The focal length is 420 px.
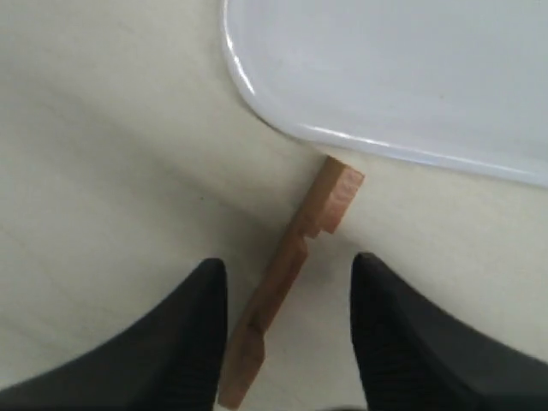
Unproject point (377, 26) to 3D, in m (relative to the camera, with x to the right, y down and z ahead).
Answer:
(0.031, -0.048, 0.125)

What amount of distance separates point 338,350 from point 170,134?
0.089 metres

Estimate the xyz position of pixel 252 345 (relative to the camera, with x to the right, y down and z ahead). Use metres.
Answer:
(-0.006, 0.048, 0.129)

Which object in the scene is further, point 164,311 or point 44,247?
point 44,247

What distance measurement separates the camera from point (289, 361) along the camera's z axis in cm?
14.1

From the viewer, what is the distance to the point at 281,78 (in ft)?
0.409

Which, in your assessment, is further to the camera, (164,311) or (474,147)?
(474,147)

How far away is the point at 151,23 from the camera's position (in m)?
0.122

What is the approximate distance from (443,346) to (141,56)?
0.107 metres

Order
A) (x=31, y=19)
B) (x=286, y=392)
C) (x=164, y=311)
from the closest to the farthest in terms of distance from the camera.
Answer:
(x=164, y=311), (x=31, y=19), (x=286, y=392)

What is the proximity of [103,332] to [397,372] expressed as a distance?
0.096m

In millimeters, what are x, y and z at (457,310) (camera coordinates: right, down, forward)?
(61, 41, 142)

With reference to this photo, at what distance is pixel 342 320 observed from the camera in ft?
0.459

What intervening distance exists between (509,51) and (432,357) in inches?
4.05

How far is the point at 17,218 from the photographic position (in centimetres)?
12.9

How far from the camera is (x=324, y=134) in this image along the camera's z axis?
125 mm

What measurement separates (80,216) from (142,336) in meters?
0.068

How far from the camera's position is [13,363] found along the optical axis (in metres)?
0.136

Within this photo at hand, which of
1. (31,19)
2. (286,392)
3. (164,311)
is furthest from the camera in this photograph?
(286,392)

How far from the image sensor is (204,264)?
11.0 cm

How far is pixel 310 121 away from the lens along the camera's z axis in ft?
0.409

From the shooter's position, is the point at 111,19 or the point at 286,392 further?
the point at 286,392

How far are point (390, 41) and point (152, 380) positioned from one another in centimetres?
11.0
